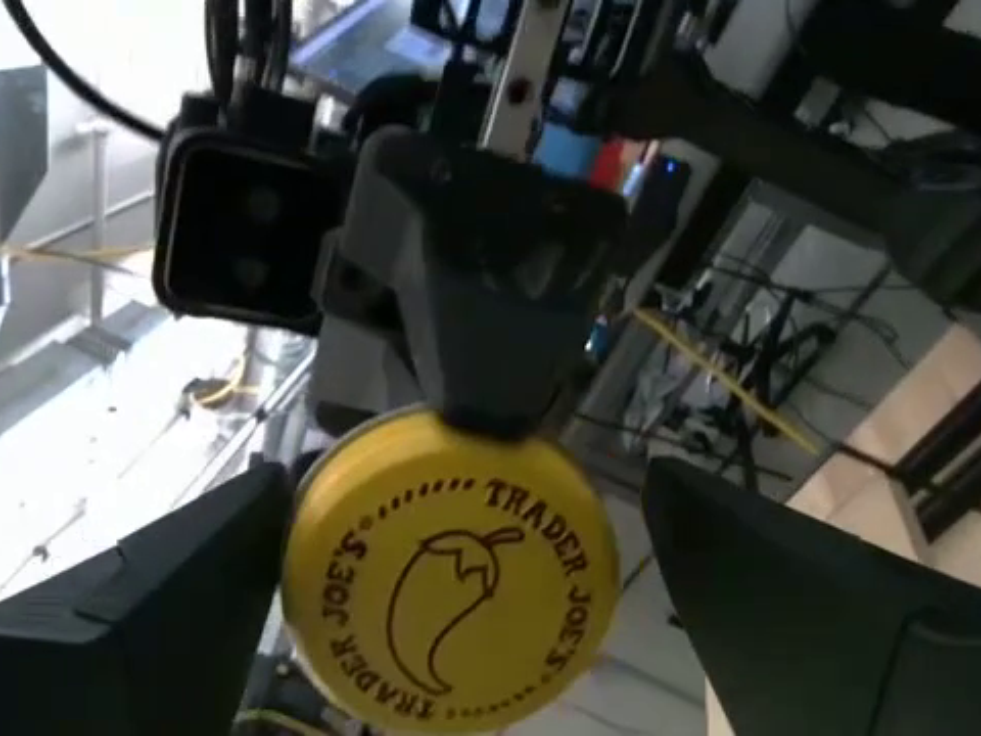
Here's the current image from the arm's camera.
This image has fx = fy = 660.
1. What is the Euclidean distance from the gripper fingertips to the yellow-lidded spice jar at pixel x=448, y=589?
24 millimetres, roughly.
